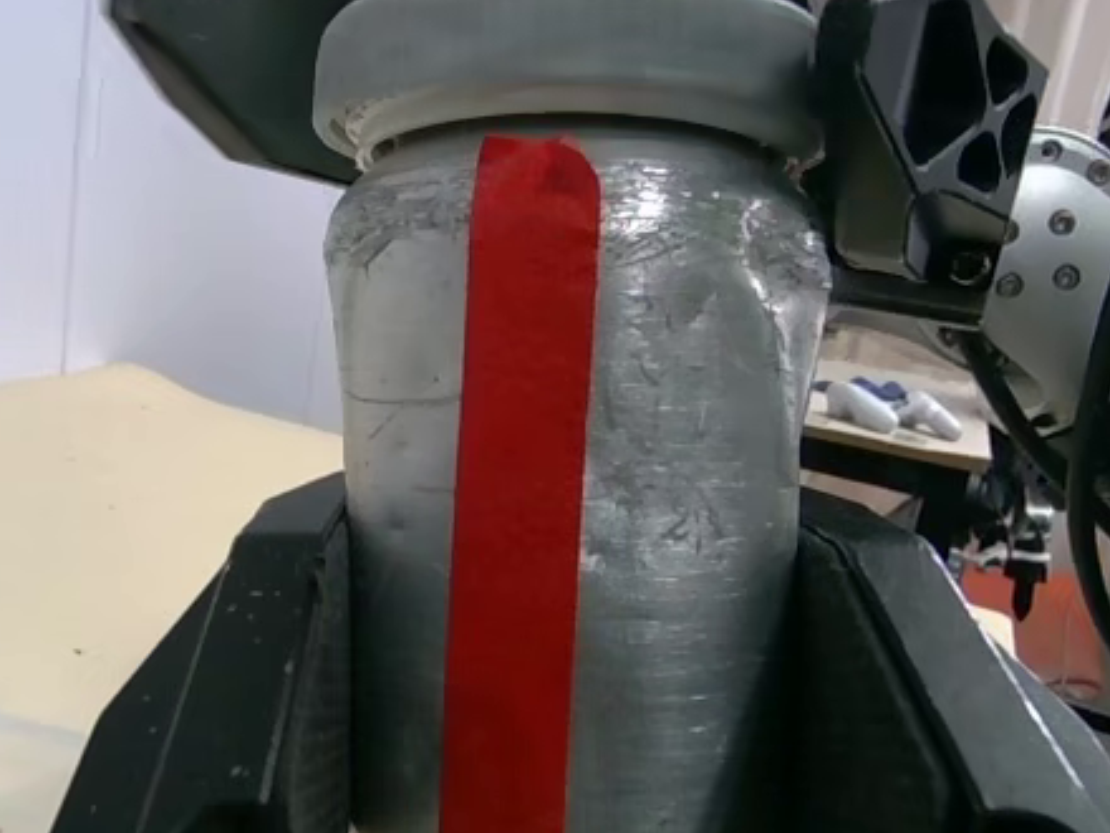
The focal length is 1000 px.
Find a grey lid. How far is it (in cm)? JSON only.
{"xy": [553, 36], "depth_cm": 7.4}
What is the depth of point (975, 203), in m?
0.10
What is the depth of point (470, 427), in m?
0.07
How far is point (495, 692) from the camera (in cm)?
7.3
